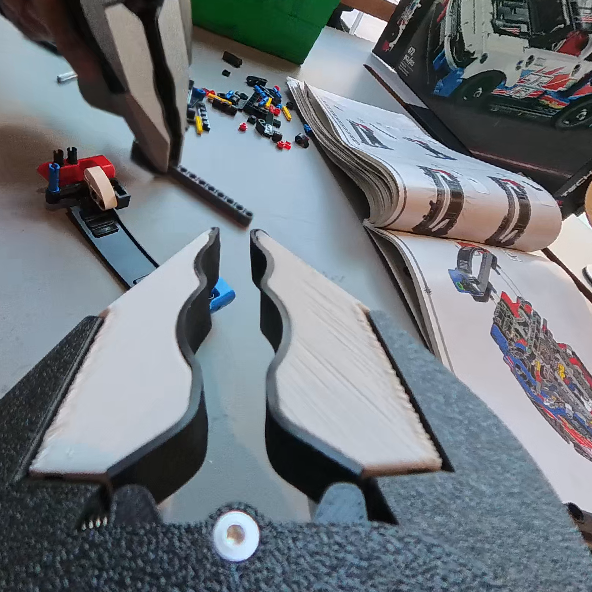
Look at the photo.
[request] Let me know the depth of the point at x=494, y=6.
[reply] Around 58.1 cm.
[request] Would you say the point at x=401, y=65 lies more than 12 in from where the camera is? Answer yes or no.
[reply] Yes.
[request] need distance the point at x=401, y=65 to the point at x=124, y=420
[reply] Around 79.9 cm.
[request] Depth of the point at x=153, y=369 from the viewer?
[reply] Around 7.8 cm.
